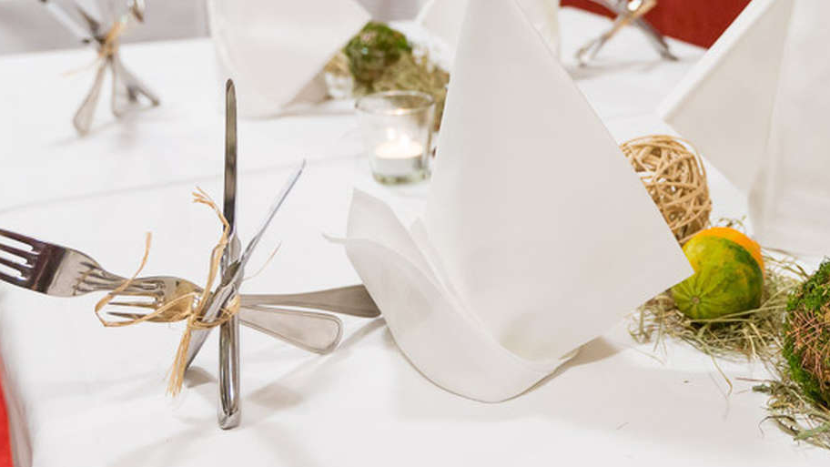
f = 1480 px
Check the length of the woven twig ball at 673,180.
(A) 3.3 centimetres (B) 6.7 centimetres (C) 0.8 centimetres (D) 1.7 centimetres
(B) 6.7 centimetres
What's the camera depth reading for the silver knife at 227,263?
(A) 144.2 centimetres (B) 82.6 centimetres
(B) 82.6 centimetres
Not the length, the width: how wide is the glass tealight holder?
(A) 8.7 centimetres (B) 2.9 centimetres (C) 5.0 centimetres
(C) 5.0 centimetres
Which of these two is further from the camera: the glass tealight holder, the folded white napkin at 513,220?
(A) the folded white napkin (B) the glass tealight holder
(B) the glass tealight holder
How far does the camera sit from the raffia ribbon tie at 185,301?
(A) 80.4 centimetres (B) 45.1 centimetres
(A) 80.4 centimetres
